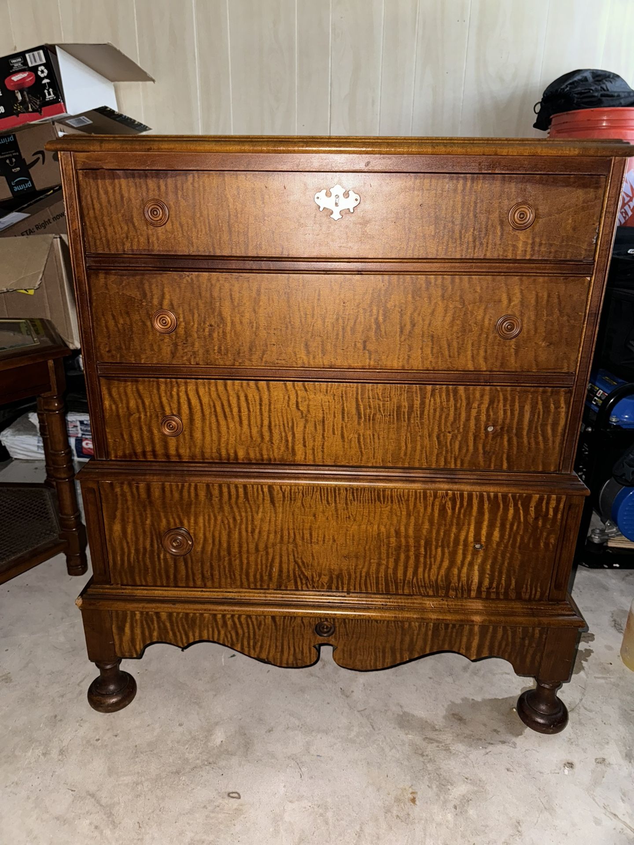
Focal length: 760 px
Guess how far the bottom drawer at (329, 537) is from the lens. Give it in feet.
4.6 ft
What's the camera depth reading for the dresser base molding? Give it in feet.
4.8 ft
Find the distance between the point at (252, 238) and the camera. Give it in feet.
4.1 ft
Depth to the top drawer at (352, 233), please. Give it in feet.
4.1 ft
Depth reading at the wooden bun foot at (111, 688)? Give it in feet.
4.9 ft
Could you check if the point at (164, 388) is closer to the camera than 2 ft? (yes/no)
no
Using depth, how far is the wooden bun foot at (111, 688) from the bottom drawer at (329, 537)? Give it in feet.
1.8 ft
what is distance of the point at (442, 606) to the camera
Give it in feet.
4.6 ft
